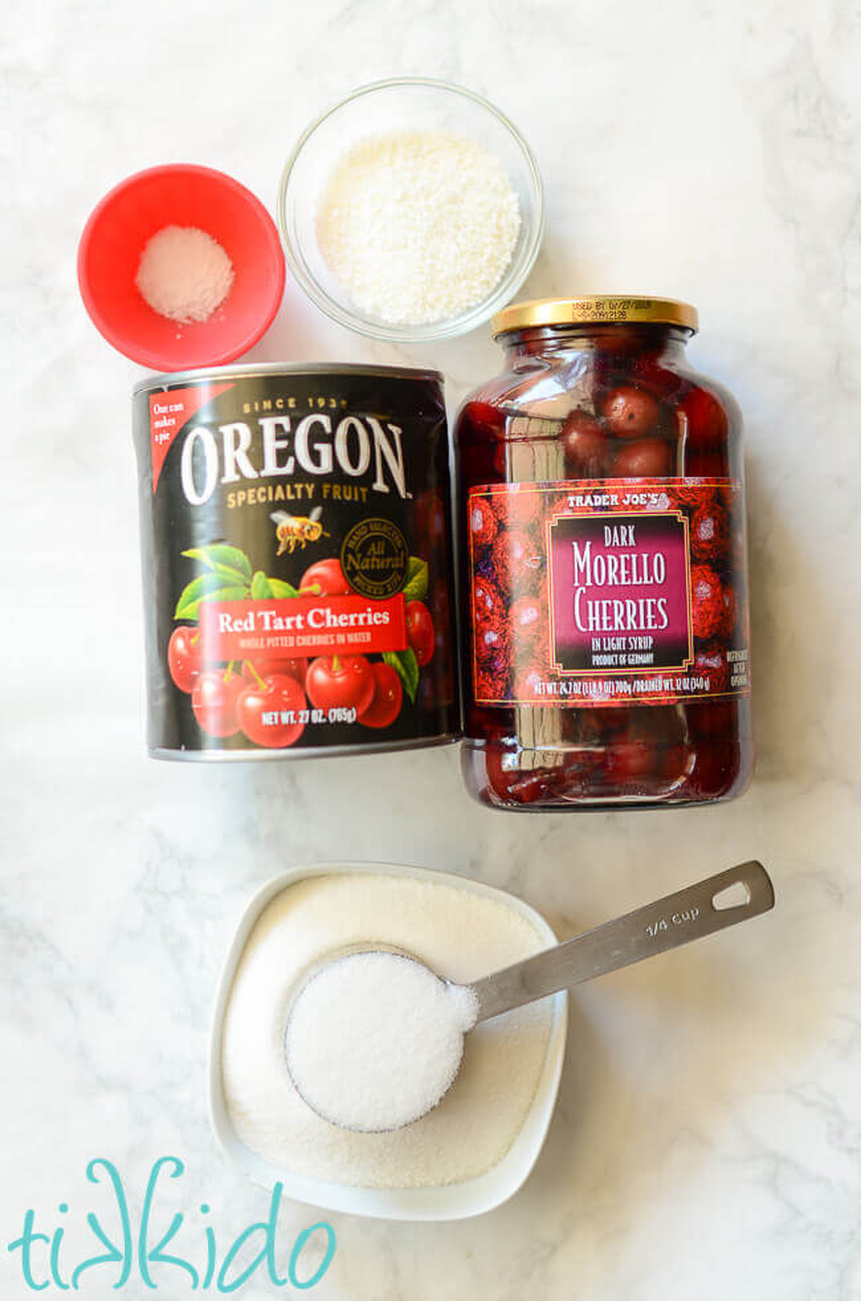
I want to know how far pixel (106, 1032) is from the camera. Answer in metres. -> Roughly 0.651 metres
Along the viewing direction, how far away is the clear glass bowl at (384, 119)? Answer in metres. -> Roughly 0.638 metres
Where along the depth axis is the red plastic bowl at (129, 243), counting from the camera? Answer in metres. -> Roughly 0.634 metres
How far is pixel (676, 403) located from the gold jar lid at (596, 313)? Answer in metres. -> Roughly 0.038 metres
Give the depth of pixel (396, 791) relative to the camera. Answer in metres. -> Roughly 0.652 metres
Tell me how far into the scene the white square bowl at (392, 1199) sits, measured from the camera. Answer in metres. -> Roughly 0.617 metres
